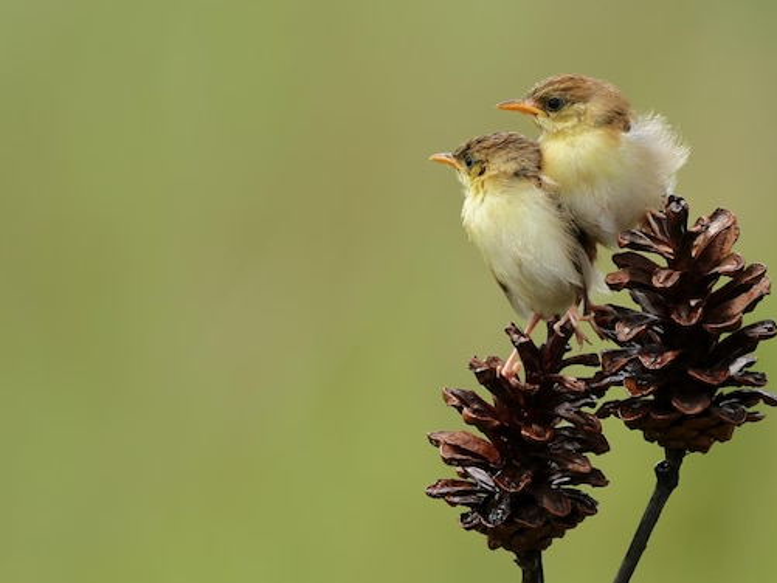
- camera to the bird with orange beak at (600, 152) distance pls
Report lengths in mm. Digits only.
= 450
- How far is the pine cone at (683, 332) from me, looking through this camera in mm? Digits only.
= 414
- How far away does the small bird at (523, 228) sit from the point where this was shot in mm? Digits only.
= 454
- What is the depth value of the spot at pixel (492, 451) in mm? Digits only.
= 422
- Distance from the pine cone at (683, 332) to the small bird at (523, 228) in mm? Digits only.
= 57
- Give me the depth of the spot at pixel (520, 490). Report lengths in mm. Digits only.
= 411
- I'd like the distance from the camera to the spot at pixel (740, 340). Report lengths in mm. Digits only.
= 419
